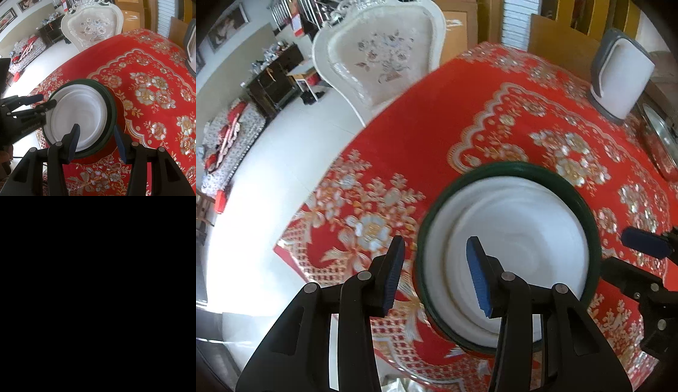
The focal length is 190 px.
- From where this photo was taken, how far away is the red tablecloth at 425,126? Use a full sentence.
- From where the picture was taken, the red tablecloth at 425,126 is about 29.0 cm away.
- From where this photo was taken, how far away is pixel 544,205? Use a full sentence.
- From where the picture was taken, pixel 544,205 is about 14.9 cm away.
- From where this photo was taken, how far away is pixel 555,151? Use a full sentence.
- From where the picture was taken, pixel 555,151 is about 25.0 cm away.
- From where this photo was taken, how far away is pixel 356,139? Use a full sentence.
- From where the picture was taken, pixel 356,139 is about 29.6 cm away.
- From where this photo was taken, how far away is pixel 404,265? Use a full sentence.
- From where the picture was taken, pixel 404,265 is about 20.5 cm away.
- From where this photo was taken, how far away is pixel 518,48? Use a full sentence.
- From where the picture was taken, pixel 518,48 is about 69.8 cm away.
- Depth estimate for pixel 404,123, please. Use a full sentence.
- In this image, the depth of pixel 404,123 is roughly 29.8 cm.
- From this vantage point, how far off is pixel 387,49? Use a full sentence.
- The distance from the camera to pixel 387,49 is 48.1 cm.
